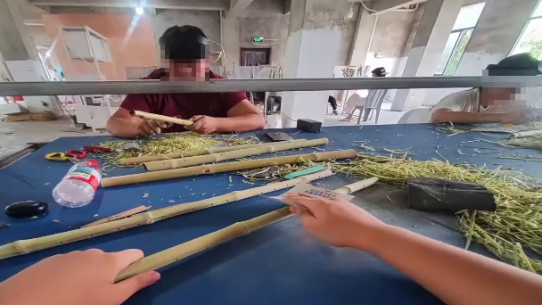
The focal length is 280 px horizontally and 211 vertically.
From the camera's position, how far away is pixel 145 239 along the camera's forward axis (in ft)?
1.212

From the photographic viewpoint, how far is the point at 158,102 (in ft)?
4.147

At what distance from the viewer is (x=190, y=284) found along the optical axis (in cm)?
27.5

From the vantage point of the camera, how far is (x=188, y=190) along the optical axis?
0.561 m

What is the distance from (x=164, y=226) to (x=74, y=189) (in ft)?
0.681

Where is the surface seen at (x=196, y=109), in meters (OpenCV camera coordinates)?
(-0.337, -0.242, 1.306)

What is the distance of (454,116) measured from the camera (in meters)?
1.548

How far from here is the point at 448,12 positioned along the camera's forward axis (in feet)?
22.827

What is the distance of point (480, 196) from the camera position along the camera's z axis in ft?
1.730

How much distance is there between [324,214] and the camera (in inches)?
14.35

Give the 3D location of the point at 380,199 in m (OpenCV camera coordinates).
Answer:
(0.206, 0.124, 0.553)

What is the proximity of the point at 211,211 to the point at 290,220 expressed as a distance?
13.9cm

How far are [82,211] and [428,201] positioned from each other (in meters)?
0.619

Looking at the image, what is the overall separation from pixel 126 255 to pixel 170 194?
0.277m

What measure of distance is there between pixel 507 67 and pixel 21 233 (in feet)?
6.899

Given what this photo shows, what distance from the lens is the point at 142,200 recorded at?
0.505 metres

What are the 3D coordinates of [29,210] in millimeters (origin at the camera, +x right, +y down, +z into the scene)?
(-425, 130, 425)
